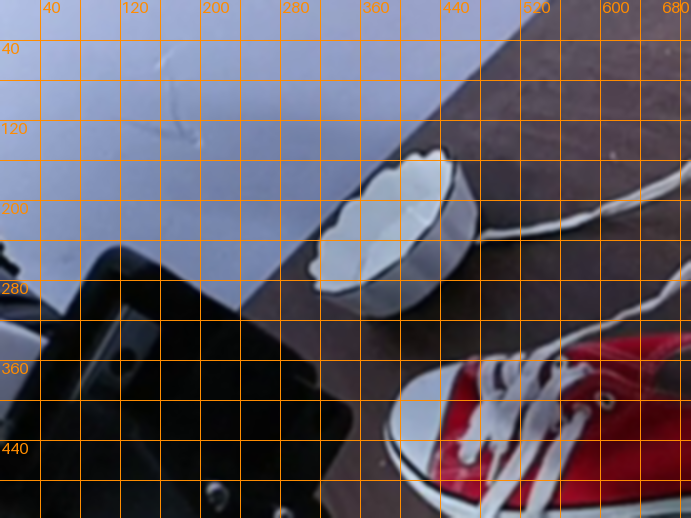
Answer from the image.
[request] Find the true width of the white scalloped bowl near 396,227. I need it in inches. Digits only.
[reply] 5.0
